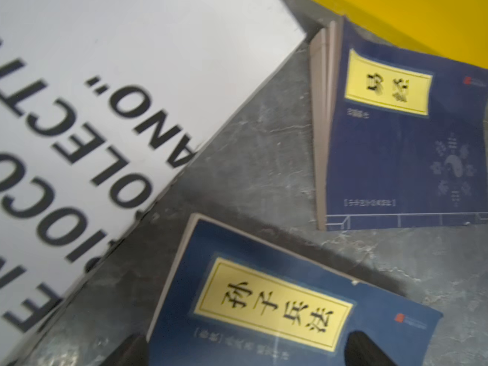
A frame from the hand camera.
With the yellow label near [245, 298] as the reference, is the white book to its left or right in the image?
Left.
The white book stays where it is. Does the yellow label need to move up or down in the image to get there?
Up.
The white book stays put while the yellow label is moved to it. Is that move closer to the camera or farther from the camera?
Closer.
